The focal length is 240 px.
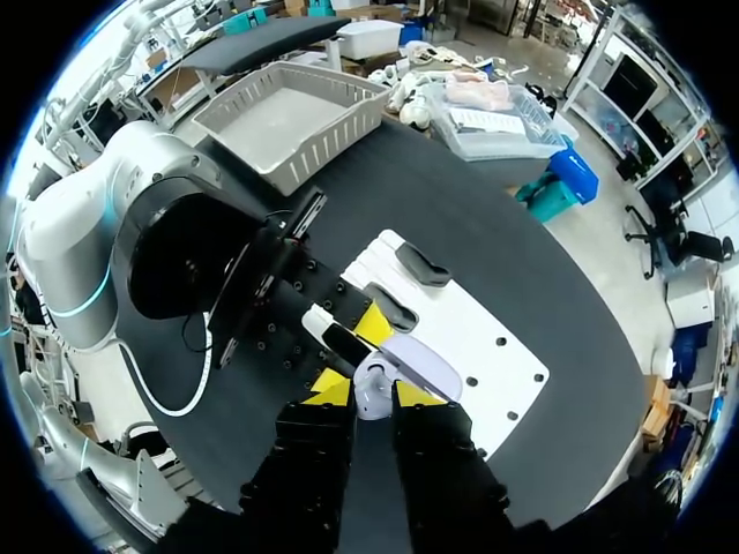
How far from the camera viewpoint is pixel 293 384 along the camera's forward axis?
0.883 ft

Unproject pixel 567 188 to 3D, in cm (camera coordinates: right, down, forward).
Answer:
(93.2, -48.9, 82.6)

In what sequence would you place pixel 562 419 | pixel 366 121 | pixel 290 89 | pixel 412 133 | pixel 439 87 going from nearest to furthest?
pixel 562 419 → pixel 366 121 → pixel 412 133 → pixel 290 89 → pixel 439 87

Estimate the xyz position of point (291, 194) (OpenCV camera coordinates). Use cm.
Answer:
(-12.4, -14.2, 32.9)

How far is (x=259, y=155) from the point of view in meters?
0.355

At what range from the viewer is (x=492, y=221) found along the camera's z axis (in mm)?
311

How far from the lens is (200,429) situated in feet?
0.827

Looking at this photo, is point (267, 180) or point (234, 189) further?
point (234, 189)

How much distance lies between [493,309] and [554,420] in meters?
0.203

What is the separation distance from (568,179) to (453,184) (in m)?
0.991

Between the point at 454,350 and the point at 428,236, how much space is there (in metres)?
0.148

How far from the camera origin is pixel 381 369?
0.107 meters

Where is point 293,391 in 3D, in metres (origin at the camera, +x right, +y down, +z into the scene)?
(-0.098, 0.125, 0.268)

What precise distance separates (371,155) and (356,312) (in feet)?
1.019

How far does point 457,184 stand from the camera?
1.073 feet

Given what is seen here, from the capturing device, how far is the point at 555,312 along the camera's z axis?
279 mm

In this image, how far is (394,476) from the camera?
240 millimetres

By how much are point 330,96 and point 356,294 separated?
0.462m

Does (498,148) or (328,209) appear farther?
(498,148)

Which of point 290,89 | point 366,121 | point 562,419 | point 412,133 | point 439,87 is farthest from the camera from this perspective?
point 439,87

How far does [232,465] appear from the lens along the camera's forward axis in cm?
24.1

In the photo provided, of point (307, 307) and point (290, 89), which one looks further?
point (290, 89)

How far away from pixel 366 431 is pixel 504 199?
37.9 centimetres
